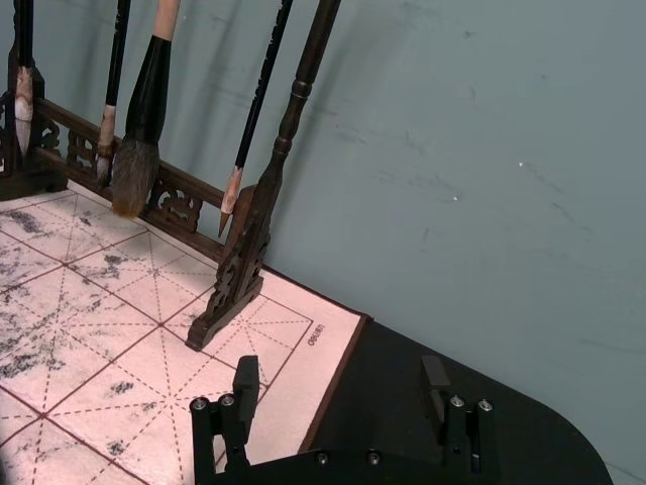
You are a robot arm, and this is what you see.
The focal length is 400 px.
- i need the depth for the surface at (x=543, y=61)
(in mm)
- 318 millimeters
- The surface at (x=133, y=142) — depth (mm)?
- 289 millimeters
- How far is the surface at (x=90, y=225) away from the surface at (x=89, y=137) (mm)?
- 94 millimeters
- What's the z-distance of the surface at (x=94, y=130) from the camera (mm)?
- 332 millimeters
